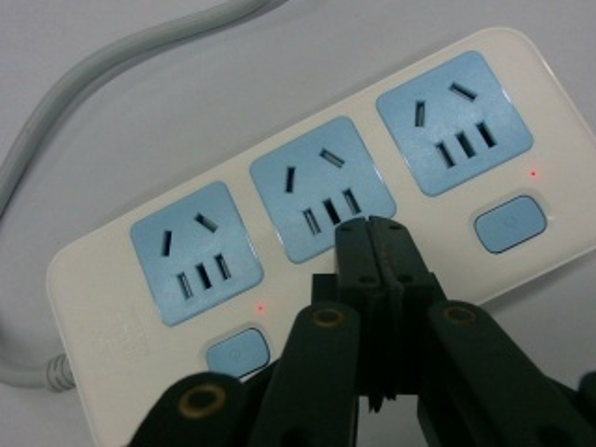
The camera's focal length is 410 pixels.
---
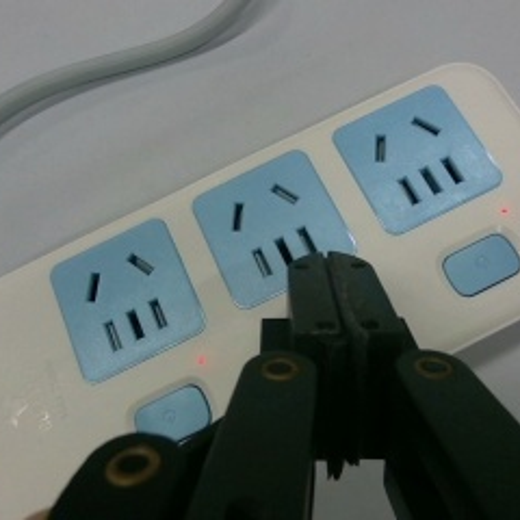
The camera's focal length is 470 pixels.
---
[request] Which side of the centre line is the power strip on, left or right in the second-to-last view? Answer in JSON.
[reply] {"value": "right"}
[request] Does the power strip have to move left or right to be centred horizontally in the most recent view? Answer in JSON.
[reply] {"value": "right"}
